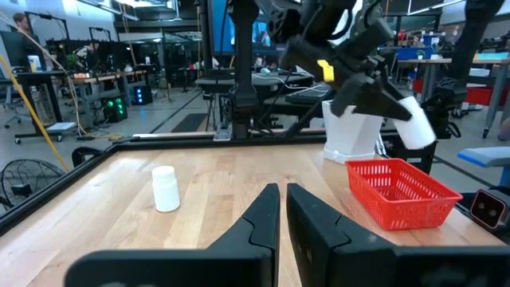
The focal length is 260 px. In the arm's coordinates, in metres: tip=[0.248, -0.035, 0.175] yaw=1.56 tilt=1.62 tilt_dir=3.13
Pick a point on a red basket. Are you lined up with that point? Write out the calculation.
Red basket: at (408, 202)
Going straight down, the gripper lands: below the image
Error right in the image ≈ 0.199 m
Error up in the image ≈ 0.223 m
Image right, in the arm's axes = (cos(yaw), sin(yaw)) = (cos(1.56), sin(1.56)) = (0.011, 1.000)
Image up, in the arm's axes = (-sin(yaw), cos(yaw)) = (-1.000, 0.011)
Move = error right · image right + error up · image up = 0.199 · (0.011, 1.000) + 0.223 · (-1.000, 0.011) = (-0.221, 0.201) m
Target = tip + move = (0.248, -0.035) + (-0.221, 0.201) = (0.027, 0.166) m
Length of the move = √((-0.221)² + 0.201²) = 0.299 m
Lined up (within 0.02 m)? 0.299 ≥ 0.02, so no
